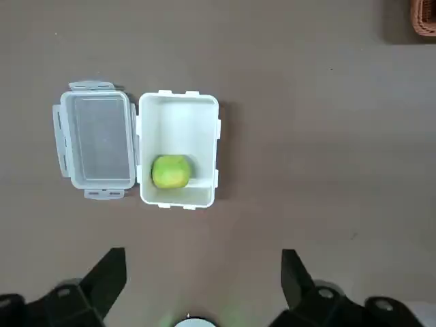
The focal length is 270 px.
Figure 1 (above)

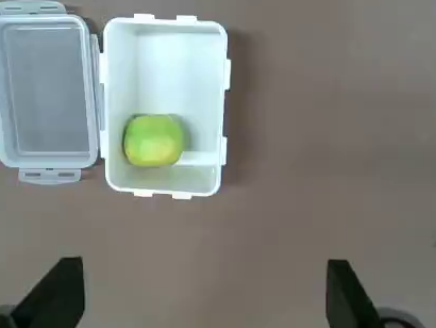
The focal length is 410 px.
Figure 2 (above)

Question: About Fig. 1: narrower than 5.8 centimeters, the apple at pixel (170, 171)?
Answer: No.

